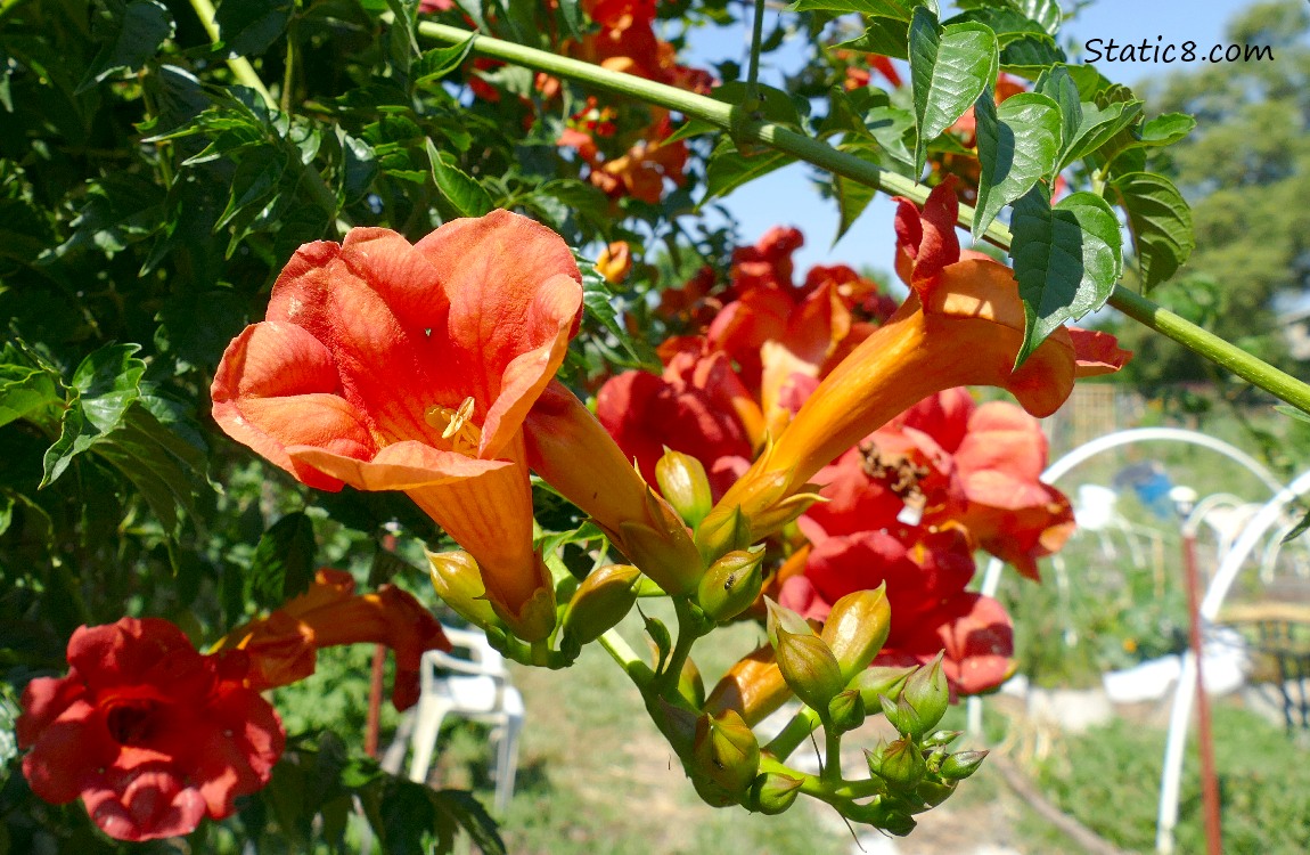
To grasp the green flower bud at pixel x=858, y=628, what opening width is needed? (in centimetres) Leave out the unit. 1
Which is farther out, the green leaf at pixel x=1063, y=260 or the orange flower tube at pixel x=902, y=372? orange flower tube
What's the distance from my viewpoint to the green flower bud at pixel x=858, y=628? (in centimetres) Leave out the unit. 23
